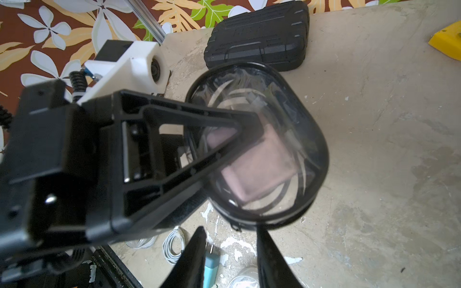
Along the gripper's pointing direction, the case at (264, 35) lies ahead of the fingertips by 14.0 inches.
Seen from the wrist camera, the case at (264, 35) is offset from the fingertips by 2.9 inches right.
